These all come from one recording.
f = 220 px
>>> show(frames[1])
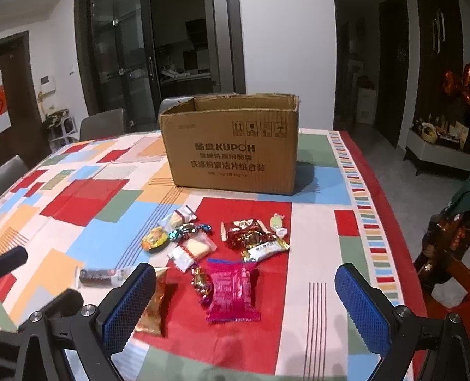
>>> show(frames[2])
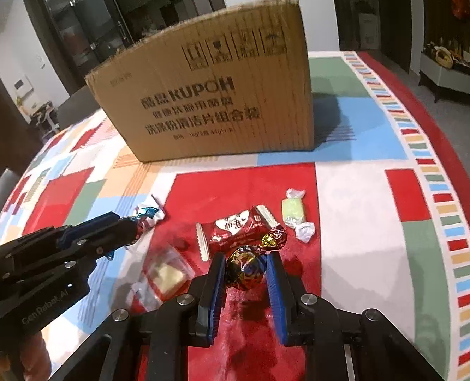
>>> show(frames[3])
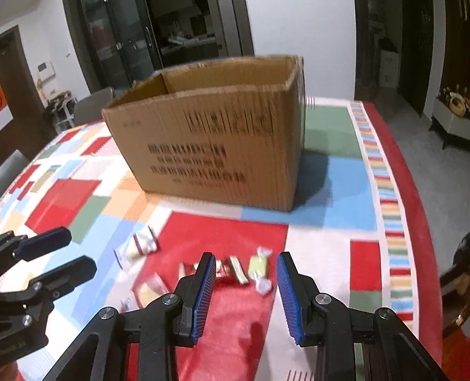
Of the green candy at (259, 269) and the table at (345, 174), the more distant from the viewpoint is the table.
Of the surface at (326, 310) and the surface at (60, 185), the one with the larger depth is the surface at (60, 185).
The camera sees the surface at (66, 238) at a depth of 6 inches.
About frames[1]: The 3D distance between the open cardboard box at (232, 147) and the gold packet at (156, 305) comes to 10 inches.
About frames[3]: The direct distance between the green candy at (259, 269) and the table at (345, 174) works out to 7 inches.
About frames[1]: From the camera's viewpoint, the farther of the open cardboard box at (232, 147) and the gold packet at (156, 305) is the open cardboard box.
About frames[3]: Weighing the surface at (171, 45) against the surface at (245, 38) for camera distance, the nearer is the surface at (245, 38).
